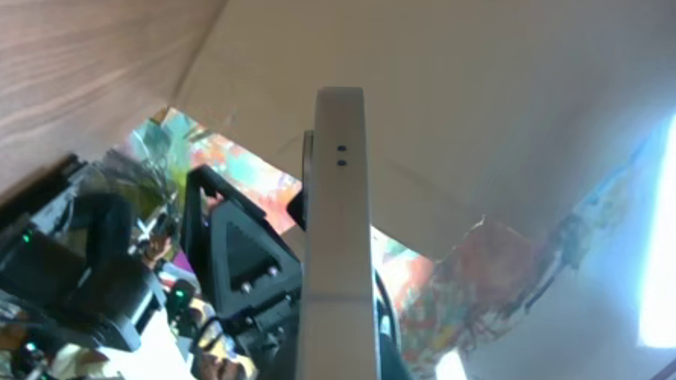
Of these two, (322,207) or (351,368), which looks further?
(322,207)

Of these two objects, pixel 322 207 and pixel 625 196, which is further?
pixel 625 196

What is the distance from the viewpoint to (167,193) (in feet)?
7.936

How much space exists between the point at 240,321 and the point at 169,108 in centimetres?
70.0

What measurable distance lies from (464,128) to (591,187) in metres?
0.295

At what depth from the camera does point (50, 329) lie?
0.448 meters

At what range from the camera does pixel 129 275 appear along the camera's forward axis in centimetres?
45.7

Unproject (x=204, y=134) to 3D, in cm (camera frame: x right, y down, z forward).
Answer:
(-65.8, -27.3, 241.6)

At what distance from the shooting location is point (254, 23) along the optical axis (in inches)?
33.53

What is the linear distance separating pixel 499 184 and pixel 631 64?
0.312 meters

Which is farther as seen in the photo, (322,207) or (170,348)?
(170,348)

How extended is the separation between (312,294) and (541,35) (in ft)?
2.923

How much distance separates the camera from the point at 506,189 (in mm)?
980

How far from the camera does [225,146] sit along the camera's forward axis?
2417mm

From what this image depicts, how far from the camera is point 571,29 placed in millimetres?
840

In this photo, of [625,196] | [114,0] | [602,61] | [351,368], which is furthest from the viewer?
[625,196]

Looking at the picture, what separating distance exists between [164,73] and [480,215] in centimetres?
65.9

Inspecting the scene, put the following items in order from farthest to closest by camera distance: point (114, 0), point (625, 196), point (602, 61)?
point (625, 196), point (602, 61), point (114, 0)

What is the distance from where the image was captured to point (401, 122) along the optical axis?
0.921m

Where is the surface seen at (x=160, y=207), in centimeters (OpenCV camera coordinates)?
(-84.1, 8.2, 232.3)

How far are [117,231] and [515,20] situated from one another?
4.501ft

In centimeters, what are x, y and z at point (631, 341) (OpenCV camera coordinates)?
(157.0, 81.0, 262.7)

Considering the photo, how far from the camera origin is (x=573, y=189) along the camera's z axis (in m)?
0.977
